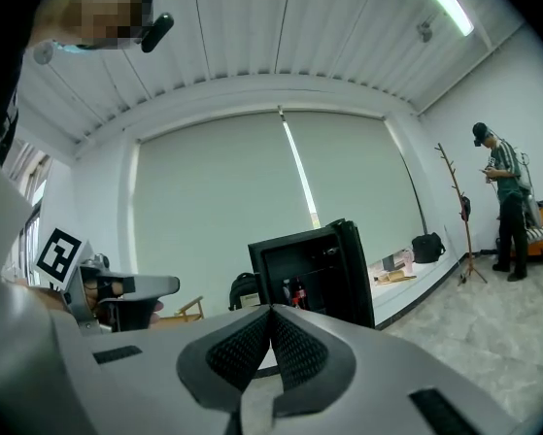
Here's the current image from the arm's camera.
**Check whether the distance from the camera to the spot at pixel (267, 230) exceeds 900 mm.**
Yes

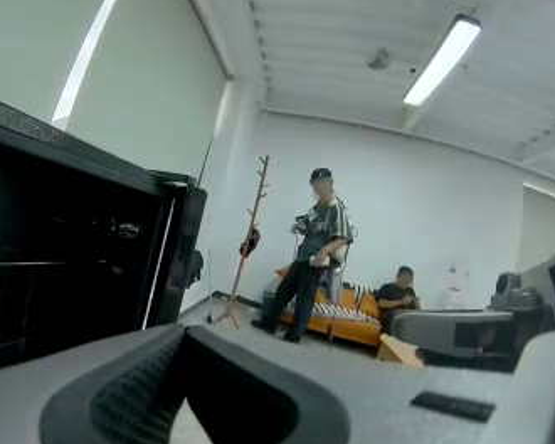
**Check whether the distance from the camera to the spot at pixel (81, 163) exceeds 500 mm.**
No

